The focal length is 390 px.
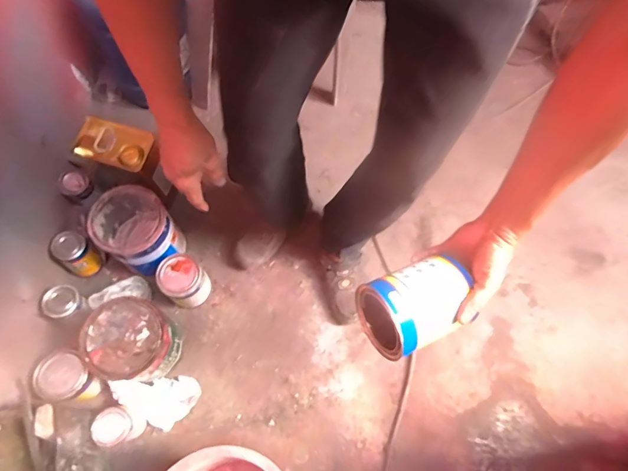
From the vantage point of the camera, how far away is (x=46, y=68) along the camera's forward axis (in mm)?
948

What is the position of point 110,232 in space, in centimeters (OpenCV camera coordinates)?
(-49.5, -0.8, 95.0)

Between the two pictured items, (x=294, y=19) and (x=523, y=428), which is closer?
(x=294, y=19)

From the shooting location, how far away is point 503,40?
19.35 inches

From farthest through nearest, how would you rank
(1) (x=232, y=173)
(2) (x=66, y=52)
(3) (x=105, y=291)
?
(2) (x=66, y=52) > (3) (x=105, y=291) > (1) (x=232, y=173)

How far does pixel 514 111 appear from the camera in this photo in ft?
4.50

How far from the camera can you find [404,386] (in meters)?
0.93

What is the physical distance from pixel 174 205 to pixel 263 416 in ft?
1.93

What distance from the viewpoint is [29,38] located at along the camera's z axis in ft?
2.91

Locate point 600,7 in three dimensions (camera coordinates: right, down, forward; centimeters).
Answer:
(90.3, -71.7, 123.4)

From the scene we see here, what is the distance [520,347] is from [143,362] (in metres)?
0.88

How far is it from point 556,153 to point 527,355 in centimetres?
75.6

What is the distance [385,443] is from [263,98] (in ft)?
2.52

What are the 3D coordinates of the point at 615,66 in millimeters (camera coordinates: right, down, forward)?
(253, -142, 328)

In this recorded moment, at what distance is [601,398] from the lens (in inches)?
37.20

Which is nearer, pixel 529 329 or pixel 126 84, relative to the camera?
pixel 529 329

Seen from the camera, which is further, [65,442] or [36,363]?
[36,363]

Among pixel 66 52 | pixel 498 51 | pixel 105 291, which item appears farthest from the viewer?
pixel 66 52

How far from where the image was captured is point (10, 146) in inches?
33.65

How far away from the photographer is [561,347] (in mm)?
1011

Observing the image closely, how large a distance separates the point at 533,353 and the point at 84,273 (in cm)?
115.4

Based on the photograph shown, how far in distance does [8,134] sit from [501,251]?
39.16 inches

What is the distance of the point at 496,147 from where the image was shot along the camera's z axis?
1.38m
